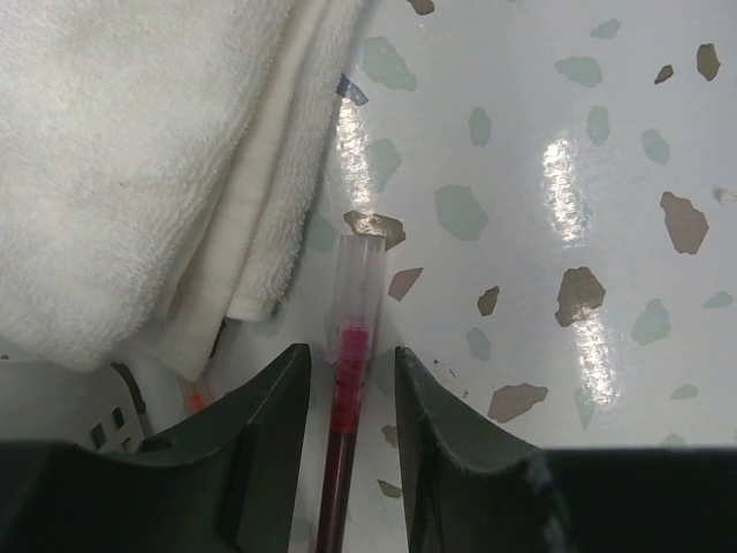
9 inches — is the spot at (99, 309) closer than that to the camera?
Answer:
Yes
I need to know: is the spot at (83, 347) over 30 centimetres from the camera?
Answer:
No
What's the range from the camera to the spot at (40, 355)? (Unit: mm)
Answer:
122
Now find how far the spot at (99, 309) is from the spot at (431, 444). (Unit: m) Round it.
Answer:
0.10
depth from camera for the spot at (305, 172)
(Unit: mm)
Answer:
137
